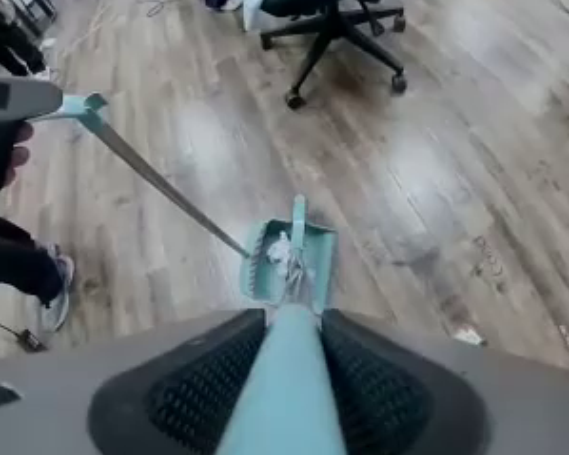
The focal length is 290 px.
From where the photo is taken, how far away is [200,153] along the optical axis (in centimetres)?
106.3

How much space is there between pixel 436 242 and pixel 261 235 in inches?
19.96

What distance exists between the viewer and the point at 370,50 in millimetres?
895

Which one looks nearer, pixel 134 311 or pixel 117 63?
pixel 134 311

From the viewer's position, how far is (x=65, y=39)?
1.835 metres

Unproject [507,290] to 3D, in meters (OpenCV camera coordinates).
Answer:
(0.617, 0.201, 0.691)

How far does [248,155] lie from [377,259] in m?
0.569

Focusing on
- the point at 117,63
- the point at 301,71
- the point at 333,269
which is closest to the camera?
the point at 333,269

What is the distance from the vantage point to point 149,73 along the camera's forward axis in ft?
4.301

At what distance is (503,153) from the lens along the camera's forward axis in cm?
78.2

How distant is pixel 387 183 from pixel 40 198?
1619 mm

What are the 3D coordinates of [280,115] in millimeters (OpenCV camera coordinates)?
(-17, -422, 1028)

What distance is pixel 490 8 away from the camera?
3.090 feet

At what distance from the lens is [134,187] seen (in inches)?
43.14

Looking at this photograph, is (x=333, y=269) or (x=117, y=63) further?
(x=117, y=63)

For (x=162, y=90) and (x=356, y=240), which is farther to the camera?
(x=162, y=90)

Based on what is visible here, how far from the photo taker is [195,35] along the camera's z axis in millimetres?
1331

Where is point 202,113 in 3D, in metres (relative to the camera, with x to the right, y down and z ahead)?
(-0.352, -0.472, 1.124)

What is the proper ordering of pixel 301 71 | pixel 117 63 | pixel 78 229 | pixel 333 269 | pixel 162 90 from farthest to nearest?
1. pixel 117 63
2. pixel 162 90
3. pixel 78 229
4. pixel 301 71
5. pixel 333 269

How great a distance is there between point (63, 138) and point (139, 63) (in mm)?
603

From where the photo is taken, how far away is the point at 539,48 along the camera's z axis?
829mm

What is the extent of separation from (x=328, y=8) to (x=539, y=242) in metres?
1.093

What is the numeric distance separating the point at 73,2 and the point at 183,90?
2.763 m
